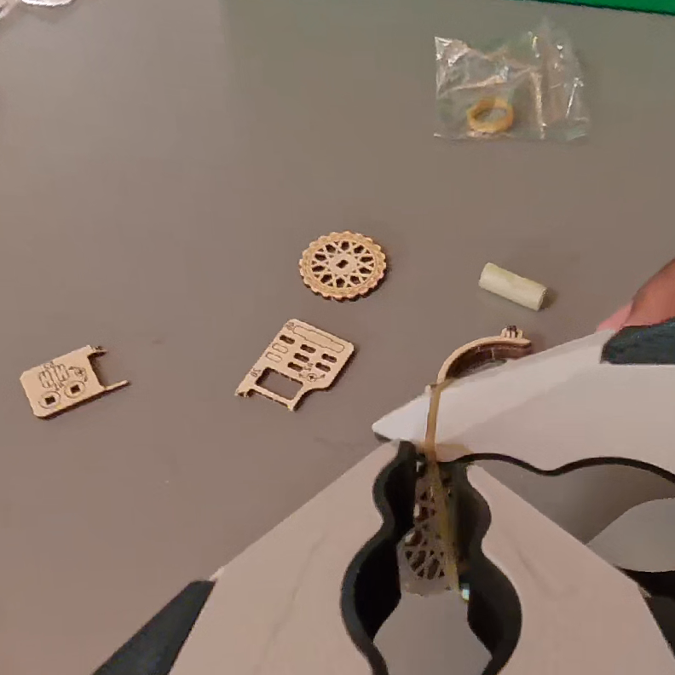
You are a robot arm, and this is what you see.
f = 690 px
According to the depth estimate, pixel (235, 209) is 32 cm from the camera.
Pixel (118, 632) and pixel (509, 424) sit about 15 cm from each other.
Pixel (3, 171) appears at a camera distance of 35 cm.
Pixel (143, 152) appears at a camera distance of 35 cm.
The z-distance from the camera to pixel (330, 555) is 10 cm.
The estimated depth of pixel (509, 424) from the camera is 13 cm.
